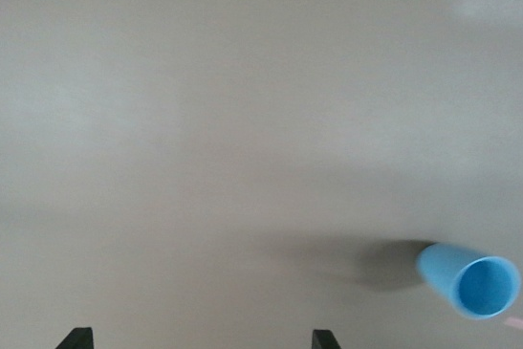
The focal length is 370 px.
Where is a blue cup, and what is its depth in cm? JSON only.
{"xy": [478, 283], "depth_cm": 48.0}
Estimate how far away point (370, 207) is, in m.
0.52
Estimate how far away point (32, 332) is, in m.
0.54
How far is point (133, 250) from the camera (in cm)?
52.3
